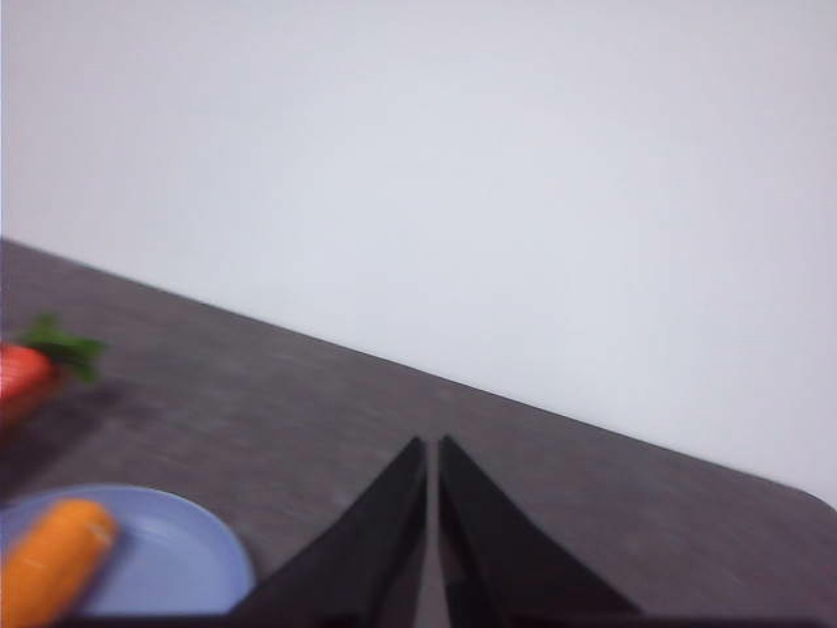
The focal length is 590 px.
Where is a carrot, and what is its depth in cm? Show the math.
Pixel: (52, 561)
Edge pixels: (19, 540), (82, 591)
Apparent size = sqrt((82 - 19)**2 + (591 - 540)**2) = 81 px
Real size ~ 4.9 cm
Depth = focal length * real size / apparent size = 590 * 4.9 / 81 = 35.7 cm
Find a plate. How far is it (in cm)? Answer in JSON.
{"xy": [185, 556], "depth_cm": 42.2}
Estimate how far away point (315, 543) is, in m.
0.080
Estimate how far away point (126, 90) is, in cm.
73.1
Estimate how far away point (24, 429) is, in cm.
51.3
